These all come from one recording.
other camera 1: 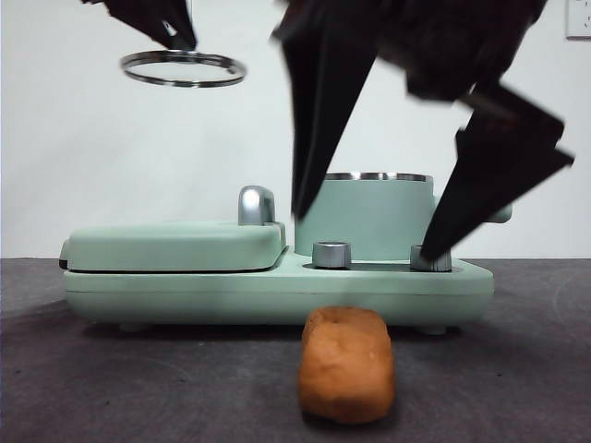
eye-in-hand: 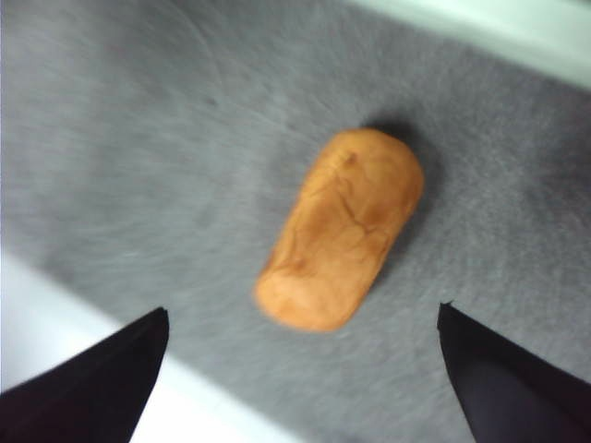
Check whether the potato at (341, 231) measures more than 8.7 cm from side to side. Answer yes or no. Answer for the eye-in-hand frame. no
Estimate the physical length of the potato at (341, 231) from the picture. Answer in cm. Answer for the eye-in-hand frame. 9.3 cm
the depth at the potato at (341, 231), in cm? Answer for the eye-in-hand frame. 16.1 cm
